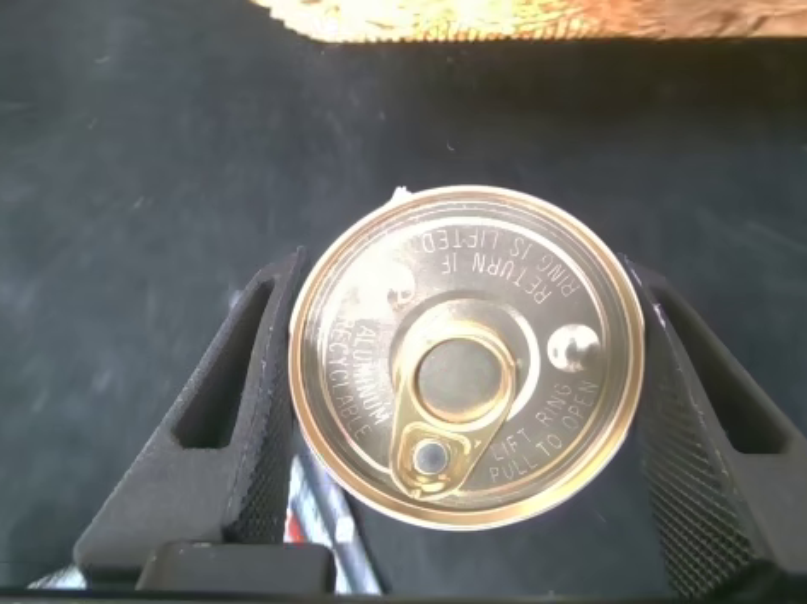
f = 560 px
- width of the can at (x=466, y=355) (mm): 72
- viewer distance to the can at (x=466, y=355) (mm): 111
